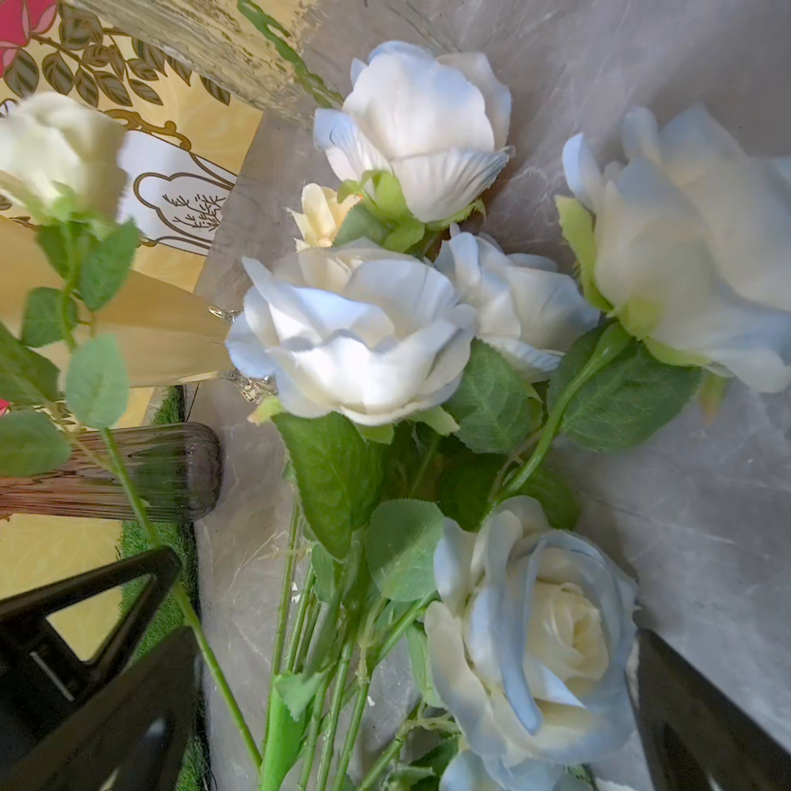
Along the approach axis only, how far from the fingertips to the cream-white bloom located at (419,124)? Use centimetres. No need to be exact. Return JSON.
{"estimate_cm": 13}
